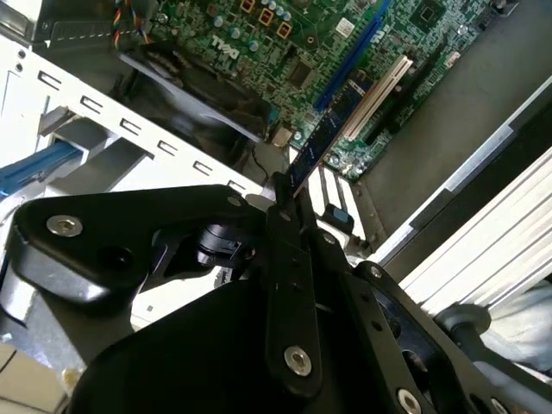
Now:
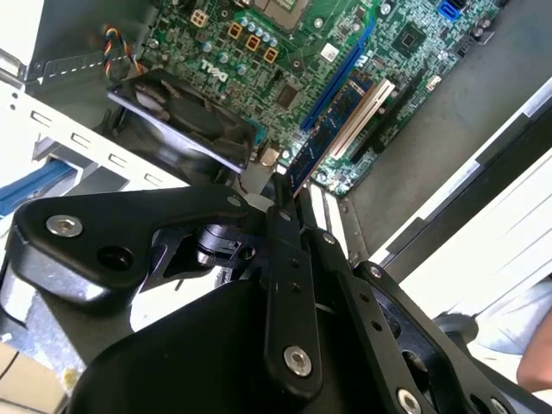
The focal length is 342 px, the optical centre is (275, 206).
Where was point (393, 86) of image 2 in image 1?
[411, 62]
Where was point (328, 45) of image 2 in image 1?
[343, 19]
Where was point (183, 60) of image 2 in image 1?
[193, 36]
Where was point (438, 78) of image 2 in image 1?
[457, 55]
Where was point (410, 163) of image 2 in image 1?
[428, 141]
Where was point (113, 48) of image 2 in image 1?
[122, 19]
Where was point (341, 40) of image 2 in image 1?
[358, 14]
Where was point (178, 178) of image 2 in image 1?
[194, 147]
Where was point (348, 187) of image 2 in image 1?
[361, 170]
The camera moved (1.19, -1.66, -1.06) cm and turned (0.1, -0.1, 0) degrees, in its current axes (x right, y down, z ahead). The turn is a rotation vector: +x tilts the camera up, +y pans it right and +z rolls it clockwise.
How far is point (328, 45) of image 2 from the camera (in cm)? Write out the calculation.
Match in image 1: (343, 19)
Lens distortion: small
With the camera's turn undone = (343, 19) rotated by (-0.1, 0.1, 0) degrees = (344, 20)
Parallax in y = 20 - 45 = -25 px
Pixels from centre = 20 - 206 = -186 px
Depth = (focal length · move down - pixels from centre · move ahead) / parallax = (342 · (-1.66) - (-186) · (-1.06)) / (-25) = (-567.72 - 197.16) / (-25) = -764.88 / (-25) = 30.6 cm
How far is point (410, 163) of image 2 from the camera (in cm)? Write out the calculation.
Match in image 1: (428, 141)
Lens distortion: small
With the camera's turn undone = (428, 141) rotated by (-0.1, 0.1, 0) degrees = (429, 142)
Parallax in y = 142 - 163 = -21 px
Pixels from centre = 142 - 206 = -64 px
Depth = (focal length · move down - pixels from centre · move ahead) / parallax = (342 · (-1.66) - (-64) · (-1.06)) / (-21) = (-567.72 - 67.84) / (-21) = -635.56 / (-21) = 30.3 cm
